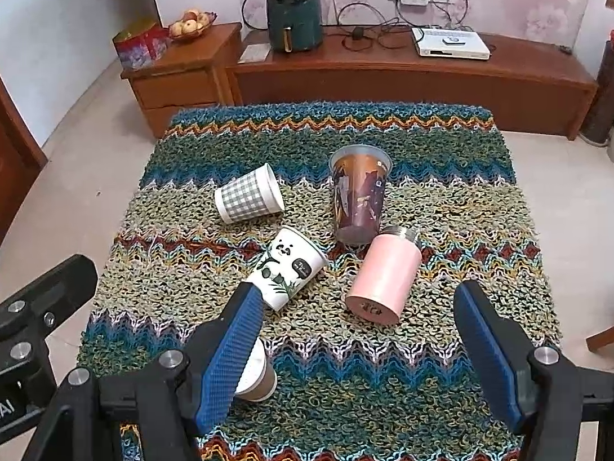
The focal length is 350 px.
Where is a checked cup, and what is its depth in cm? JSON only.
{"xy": [249, 194], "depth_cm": 44.7}
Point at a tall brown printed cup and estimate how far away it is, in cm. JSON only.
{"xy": [359, 193], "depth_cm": 43.8}
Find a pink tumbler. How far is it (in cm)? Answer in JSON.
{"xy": [384, 273], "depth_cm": 37.1}
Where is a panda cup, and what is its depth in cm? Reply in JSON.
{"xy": [287, 267], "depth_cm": 37.8}
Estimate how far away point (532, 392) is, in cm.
6.5
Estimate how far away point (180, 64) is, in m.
1.22
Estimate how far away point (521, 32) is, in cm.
158.8
